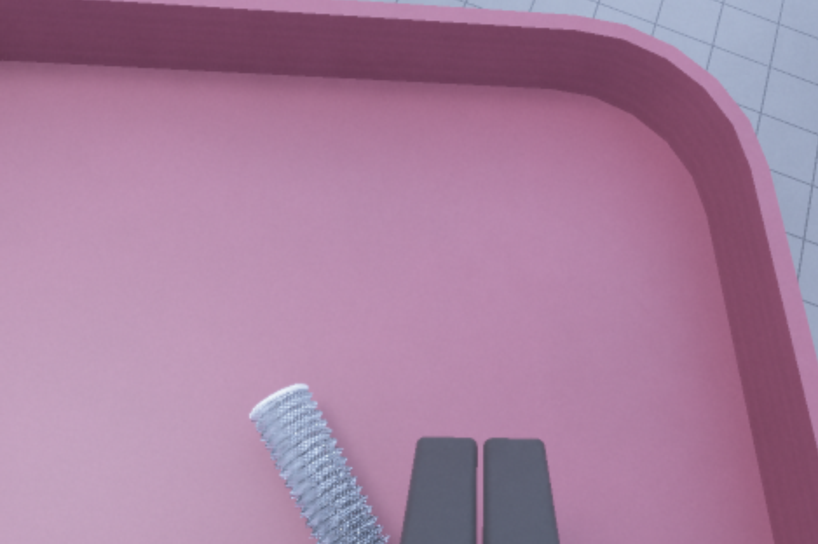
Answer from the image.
**What vertical jog, in the tool frame, puts the fingertips in line with the point at (581, 170) (cm)? No need to be exact.**
4 up

**Distance between end-effector fingertips and the bolt (cm)? No need to be exact. Digits only.**
3

**Measure the gap from the fingertips to the point at (232, 489). Report lengths in cm. No need to be exact. Digits only.**
6

**need to line up on the point at (426, 360), how much each way
Report lengths in cm. No need to be exact.**
1 to the left, 0 up

**Which way must you shift to be aligned with the point at (581, 170): left or right?**
right

